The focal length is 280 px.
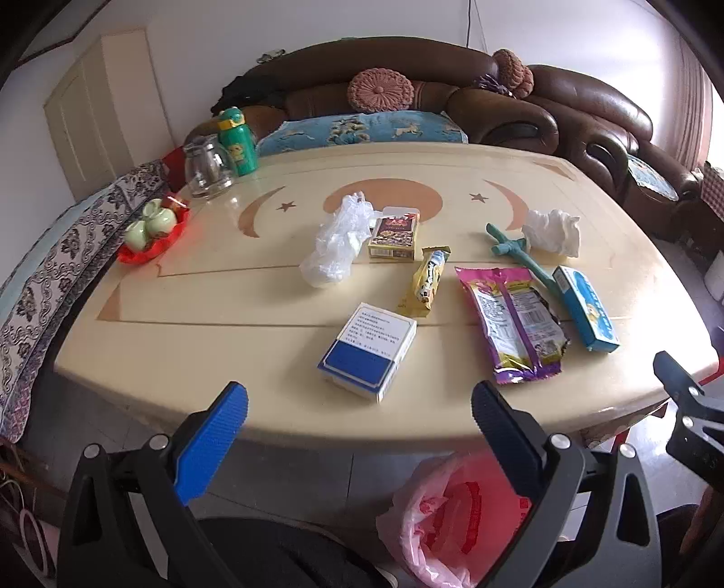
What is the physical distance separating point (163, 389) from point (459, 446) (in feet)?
1.058

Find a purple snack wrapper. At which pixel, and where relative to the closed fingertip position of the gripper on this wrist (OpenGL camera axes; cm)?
(516, 324), offset (17.1, 1.4, -13.5)

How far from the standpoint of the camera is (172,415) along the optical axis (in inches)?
9.74

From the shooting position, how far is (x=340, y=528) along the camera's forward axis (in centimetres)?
49.2

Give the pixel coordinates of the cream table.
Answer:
(181, 326)

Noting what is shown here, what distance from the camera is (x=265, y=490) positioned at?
0.560 meters

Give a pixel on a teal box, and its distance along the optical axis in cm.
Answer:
(586, 308), 22.9 cm

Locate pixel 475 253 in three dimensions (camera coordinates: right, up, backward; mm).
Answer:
(161, 71, -354)

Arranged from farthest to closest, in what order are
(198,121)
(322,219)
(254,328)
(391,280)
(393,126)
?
(198,121)
(393,126)
(322,219)
(391,280)
(254,328)

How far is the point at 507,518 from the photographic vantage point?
361mm

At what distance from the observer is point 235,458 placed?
618mm

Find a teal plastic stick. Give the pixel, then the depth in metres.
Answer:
(521,253), 0.325 metres

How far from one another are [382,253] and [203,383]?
0.876ft

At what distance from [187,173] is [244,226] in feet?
0.991

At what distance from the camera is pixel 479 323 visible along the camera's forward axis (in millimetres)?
278

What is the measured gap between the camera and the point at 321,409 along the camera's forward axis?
0.236 metres

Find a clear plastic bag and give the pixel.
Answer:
[337,247]

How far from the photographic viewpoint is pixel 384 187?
0.503 meters

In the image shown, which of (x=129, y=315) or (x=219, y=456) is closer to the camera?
(x=219, y=456)

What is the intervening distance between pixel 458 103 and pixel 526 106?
0.371m

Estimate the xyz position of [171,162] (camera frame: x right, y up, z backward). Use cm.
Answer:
(-141.7, 108.3, -154.6)

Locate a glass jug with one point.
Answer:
(208, 170)

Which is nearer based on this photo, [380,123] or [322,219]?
[322,219]
